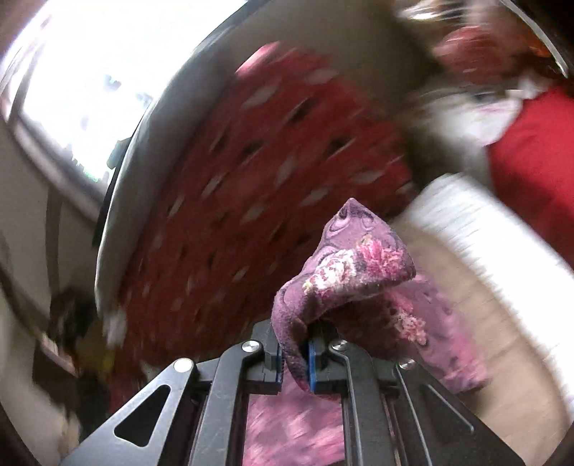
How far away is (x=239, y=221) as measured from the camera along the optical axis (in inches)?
13.24

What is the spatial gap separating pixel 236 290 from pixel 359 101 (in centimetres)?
39.7

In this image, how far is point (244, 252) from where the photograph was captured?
368mm

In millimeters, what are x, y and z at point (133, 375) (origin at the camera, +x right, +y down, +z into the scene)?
(-734, 615, 690)

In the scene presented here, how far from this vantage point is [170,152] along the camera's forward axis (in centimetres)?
27.1

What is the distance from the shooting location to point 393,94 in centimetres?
43.4

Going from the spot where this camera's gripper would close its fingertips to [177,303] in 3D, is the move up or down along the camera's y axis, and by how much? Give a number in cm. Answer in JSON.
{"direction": "down", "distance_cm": 10.0}

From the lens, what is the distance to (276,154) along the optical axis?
11.15 inches

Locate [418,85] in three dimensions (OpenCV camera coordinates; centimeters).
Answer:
(34.8, -43.1, 40.6)

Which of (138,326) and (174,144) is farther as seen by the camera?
(138,326)

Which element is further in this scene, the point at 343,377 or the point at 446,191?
the point at 446,191

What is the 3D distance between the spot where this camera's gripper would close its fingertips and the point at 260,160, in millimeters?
223

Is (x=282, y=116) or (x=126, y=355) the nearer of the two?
(x=282, y=116)

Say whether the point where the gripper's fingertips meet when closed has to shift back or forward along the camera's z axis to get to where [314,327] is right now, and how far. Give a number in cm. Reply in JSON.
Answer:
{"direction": "back", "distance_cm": 4.0}

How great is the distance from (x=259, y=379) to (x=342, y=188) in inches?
11.47

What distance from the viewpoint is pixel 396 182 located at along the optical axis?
31.1cm

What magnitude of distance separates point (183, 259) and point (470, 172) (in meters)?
0.55

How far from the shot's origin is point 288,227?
345 mm

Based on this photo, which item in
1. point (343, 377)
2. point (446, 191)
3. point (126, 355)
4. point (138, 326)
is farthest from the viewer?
point (126, 355)

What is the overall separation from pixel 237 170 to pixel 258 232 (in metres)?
0.10

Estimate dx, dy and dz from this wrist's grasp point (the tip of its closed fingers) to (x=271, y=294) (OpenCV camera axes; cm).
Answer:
(-4.0, 6.5, 29.9)

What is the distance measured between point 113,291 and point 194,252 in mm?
293

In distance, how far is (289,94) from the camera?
0.799 feet

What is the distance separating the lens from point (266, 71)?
22.8 centimetres

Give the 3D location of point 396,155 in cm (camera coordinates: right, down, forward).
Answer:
(16.5, -13.8, 29.6)

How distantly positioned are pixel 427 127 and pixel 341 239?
44.5 cm

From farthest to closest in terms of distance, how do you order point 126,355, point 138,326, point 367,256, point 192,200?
1. point 126,355
2. point 138,326
3. point 192,200
4. point 367,256
